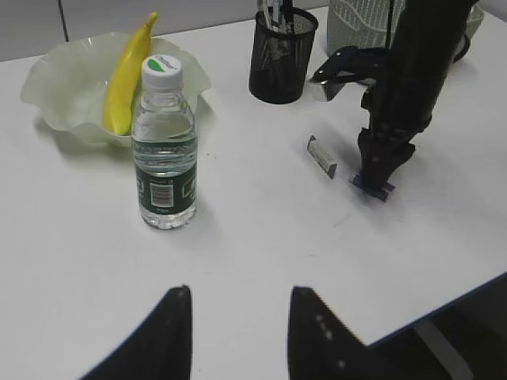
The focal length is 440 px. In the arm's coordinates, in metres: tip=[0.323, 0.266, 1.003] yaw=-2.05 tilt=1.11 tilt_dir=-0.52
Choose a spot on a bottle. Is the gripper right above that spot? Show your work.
Bottle: at (165, 149)
Spot straight below the gripper: below the picture
Gap right in the picture ≈ -0.047 m
Gap up in the picture ≈ 0.228 m
Picture right, in the arm's axes = (cos(yaw), sin(yaw)) = (cos(-2.05), sin(-2.05)) = (-0.461, -0.887)
Picture up, in the arm's axes = (-sin(yaw), cos(yaw)) = (0.887, -0.461)
Move = gap right × picture right + gap up × picture up = -0.047 × (-0.461, -0.887) + 0.228 × (0.887, -0.461) = (0.224, -0.063) m
Goal = tip + move = (0.323, 0.266) + (0.224, -0.063) = (0.547, 0.203) m
Length of the move = √(0.224² + (-0.063)²) = 0.233 m
Lined up (within 0.02 m)? 0.233 ≥ 0.02, so no
